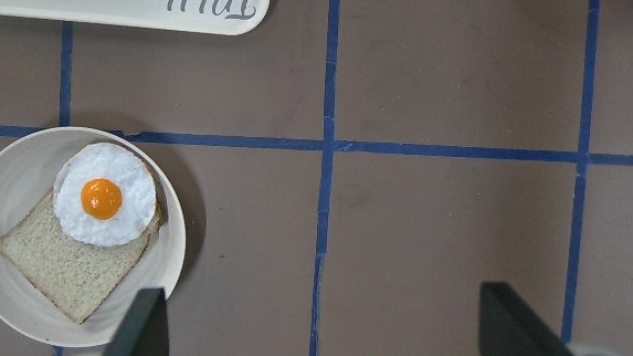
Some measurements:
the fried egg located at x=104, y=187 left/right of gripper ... left
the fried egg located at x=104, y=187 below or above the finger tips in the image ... above
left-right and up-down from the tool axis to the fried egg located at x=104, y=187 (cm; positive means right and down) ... (-16.8, 3.5)
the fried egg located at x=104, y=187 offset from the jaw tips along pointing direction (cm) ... 28.4
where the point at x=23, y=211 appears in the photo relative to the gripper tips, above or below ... above
